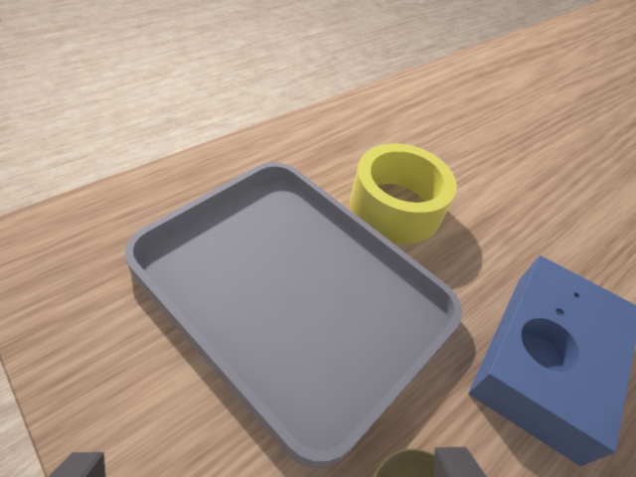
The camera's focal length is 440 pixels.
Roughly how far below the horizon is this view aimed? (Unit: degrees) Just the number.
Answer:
50
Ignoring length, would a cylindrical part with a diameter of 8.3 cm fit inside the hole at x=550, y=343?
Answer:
Nope.
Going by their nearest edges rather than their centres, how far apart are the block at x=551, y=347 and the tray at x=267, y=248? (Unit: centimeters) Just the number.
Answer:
3.2
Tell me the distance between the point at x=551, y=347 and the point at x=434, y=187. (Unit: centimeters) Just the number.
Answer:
19.0
